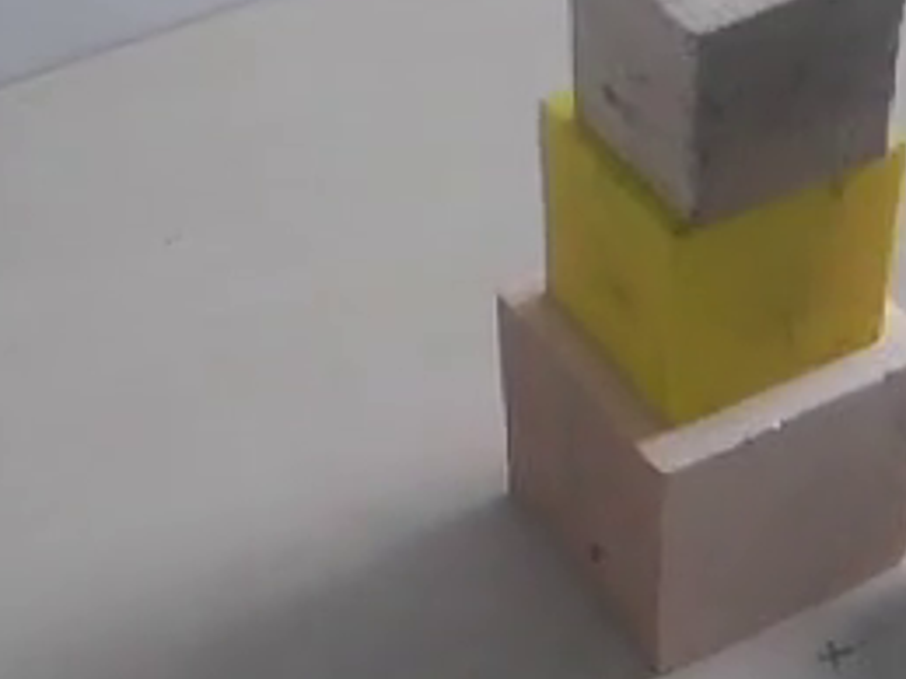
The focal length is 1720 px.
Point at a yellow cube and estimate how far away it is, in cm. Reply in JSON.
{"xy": [715, 309], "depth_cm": 38.3}
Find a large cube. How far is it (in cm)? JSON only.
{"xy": [715, 526], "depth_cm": 41.7}
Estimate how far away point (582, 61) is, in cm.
38.0
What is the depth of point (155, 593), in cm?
48.3
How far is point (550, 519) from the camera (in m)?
0.479
